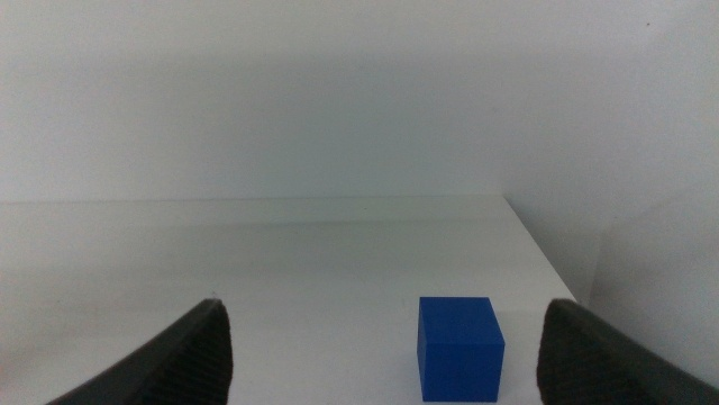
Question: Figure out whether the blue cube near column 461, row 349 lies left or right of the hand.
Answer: Right.

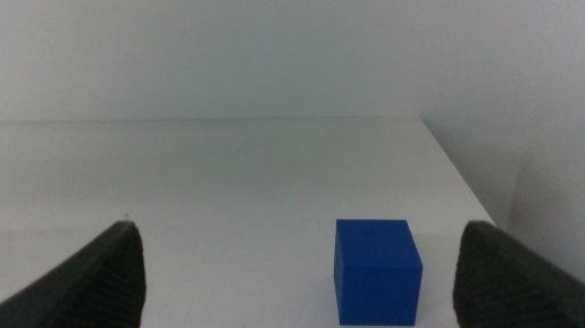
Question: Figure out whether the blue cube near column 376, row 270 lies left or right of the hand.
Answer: Right.

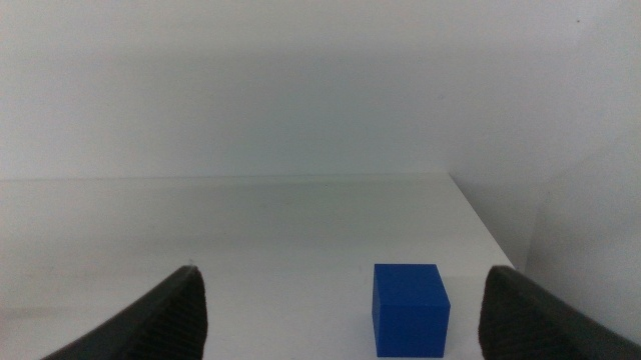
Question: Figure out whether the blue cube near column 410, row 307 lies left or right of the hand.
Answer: Right.

